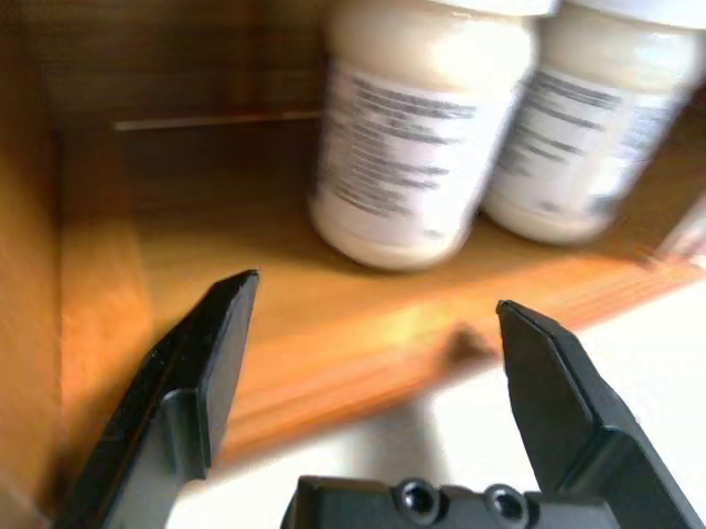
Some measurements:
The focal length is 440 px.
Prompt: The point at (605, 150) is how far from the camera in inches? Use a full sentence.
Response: The picture puts the point at (605, 150) at a depth of 5.6 inches.

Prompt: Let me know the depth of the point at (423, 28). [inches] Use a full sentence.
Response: From where the picture was taken, the point at (423, 28) is about 3.9 inches away.

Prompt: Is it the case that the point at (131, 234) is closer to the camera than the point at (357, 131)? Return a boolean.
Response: False

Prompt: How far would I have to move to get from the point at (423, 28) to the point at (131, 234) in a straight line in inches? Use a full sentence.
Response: Taking depth into account, the point at (423, 28) and the point at (131, 234) are 4.4 inches apart.

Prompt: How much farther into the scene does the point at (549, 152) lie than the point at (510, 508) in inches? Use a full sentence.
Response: Along the depth axis, the point at (549, 152) lies beyond the point at (510, 508) by 3.4 inches.

